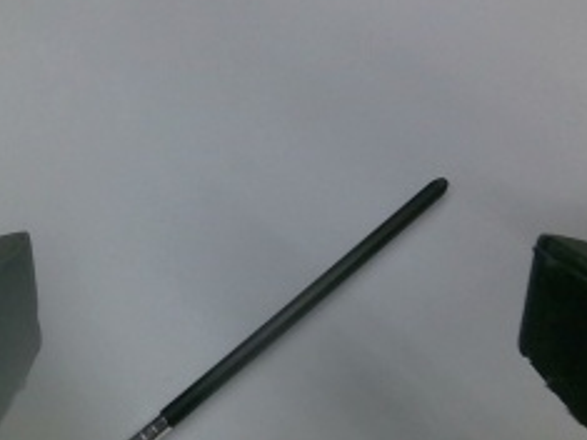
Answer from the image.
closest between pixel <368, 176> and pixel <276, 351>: pixel <276, 351>
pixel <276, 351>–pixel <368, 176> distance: 0.067 metres
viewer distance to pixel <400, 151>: 0.193 metres
